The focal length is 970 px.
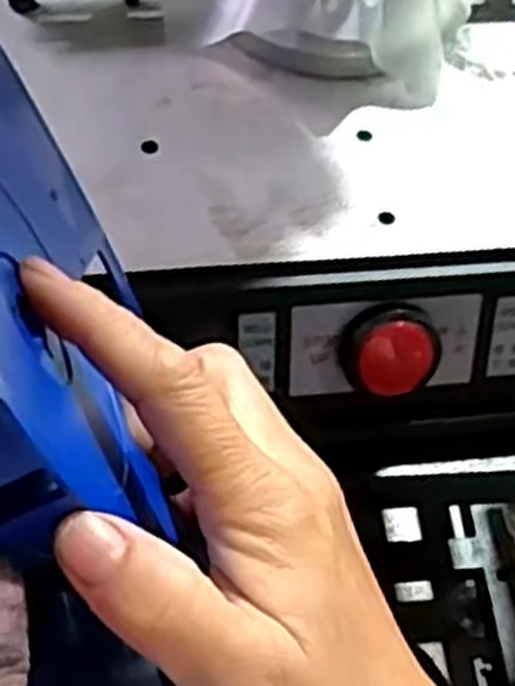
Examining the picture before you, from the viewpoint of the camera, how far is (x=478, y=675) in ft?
3.39

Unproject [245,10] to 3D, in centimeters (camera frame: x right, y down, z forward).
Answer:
(-0.7, -15.3, 47.6)

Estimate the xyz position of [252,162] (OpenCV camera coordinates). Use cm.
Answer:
(-0.3, -8.1, 45.4)

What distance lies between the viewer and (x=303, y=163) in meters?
0.46

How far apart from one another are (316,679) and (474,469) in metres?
0.32

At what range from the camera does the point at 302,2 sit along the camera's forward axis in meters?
0.47

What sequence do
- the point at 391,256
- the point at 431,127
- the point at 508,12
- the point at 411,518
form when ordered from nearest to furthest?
1. the point at 391,256
2. the point at 431,127
3. the point at 508,12
4. the point at 411,518

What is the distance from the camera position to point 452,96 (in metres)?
0.50

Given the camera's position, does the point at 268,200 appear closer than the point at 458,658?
Yes

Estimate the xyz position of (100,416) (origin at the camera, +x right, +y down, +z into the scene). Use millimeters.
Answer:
(-40, 19, 243)

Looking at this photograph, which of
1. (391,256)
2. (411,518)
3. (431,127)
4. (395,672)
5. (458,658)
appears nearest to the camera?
(395,672)

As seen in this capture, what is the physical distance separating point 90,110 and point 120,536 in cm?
31.1

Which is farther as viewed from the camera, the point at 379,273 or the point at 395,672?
the point at 379,273

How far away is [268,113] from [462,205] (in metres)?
0.10

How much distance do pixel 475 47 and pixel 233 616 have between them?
39.5 centimetres

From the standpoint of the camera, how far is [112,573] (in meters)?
0.19

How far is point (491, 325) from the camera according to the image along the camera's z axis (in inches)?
18.23

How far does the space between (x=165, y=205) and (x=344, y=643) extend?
263mm

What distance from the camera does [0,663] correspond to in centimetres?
18.9

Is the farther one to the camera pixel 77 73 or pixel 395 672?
pixel 77 73

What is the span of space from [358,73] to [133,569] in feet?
1.18

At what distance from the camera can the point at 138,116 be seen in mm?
467

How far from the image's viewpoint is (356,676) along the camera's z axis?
0.21m
